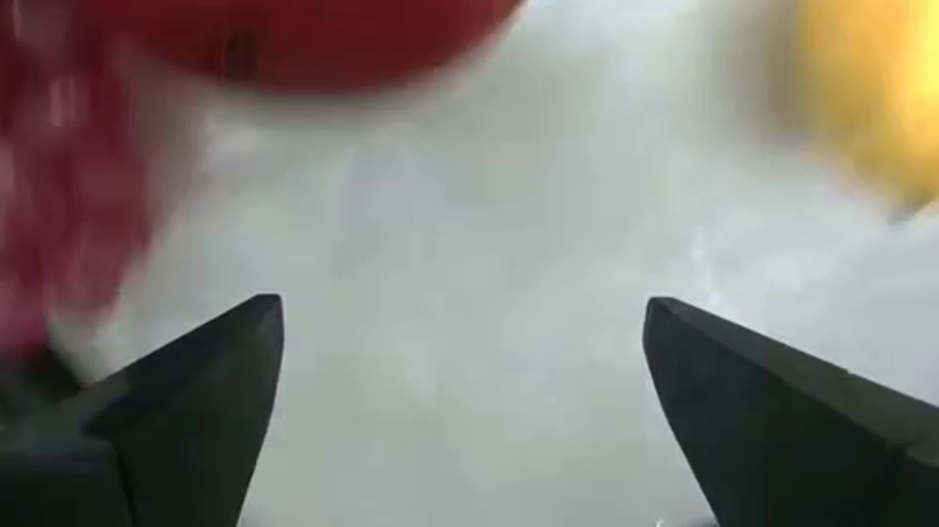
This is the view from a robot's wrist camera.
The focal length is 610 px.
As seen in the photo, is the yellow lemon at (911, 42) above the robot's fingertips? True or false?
True.
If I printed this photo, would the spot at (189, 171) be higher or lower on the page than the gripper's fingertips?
The spot at (189, 171) is higher in the photo.
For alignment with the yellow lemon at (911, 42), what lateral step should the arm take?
It's 0.101 meters right.
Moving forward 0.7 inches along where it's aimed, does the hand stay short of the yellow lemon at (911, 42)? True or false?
True.
